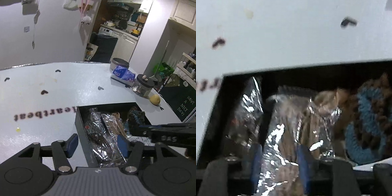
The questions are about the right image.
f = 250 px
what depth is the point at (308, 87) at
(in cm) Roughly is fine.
27 centimetres
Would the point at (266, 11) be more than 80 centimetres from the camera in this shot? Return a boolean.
false
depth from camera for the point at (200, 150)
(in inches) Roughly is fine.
9 inches
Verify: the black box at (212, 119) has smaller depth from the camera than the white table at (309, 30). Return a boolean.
true
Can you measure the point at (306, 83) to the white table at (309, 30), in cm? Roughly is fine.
16 centimetres
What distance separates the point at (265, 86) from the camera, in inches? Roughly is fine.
11 inches
